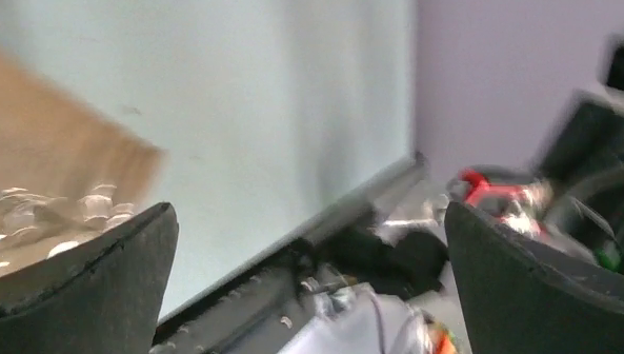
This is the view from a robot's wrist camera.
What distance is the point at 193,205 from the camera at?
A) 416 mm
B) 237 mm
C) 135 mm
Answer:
A) 416 mm
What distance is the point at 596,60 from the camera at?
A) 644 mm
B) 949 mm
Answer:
A) 644 mm
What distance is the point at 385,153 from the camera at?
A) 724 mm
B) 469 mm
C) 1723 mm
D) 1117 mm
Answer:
A) 724 mm
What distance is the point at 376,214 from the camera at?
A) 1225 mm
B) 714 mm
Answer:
B) 714 mm
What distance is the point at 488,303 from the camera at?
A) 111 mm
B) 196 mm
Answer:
A) 111 mm
